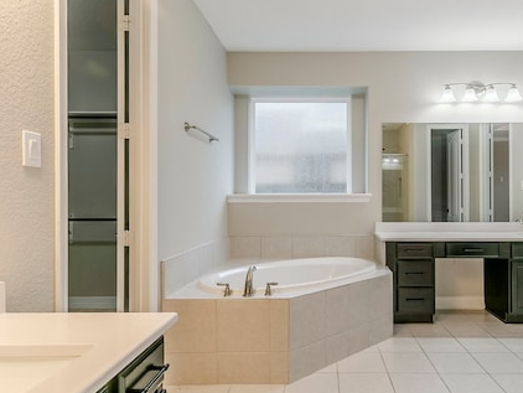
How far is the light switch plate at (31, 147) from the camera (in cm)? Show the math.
Endpoints: (31, 131), (31, 167)
Physical size ≈ 11.7 cm
Size in pixels = 167 - 131 = 36 px
Focal length ≈ 420 px
Depth = focal length * physical size / size in pixels = 420 * 11.7 / 36 = 136.5 cm
